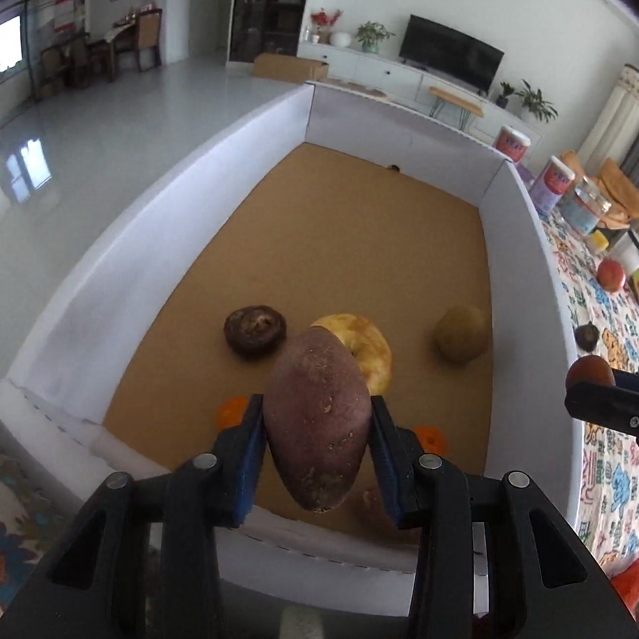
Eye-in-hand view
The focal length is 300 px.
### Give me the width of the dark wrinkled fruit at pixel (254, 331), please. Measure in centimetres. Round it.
I'd estimate 4 centimetres.

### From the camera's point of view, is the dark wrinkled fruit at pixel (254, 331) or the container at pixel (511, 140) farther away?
Probably the container.

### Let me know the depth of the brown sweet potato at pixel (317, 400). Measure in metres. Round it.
It's 0.09 metres away.

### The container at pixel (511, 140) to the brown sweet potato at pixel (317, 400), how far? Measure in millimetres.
Roughly 597 millimetres.

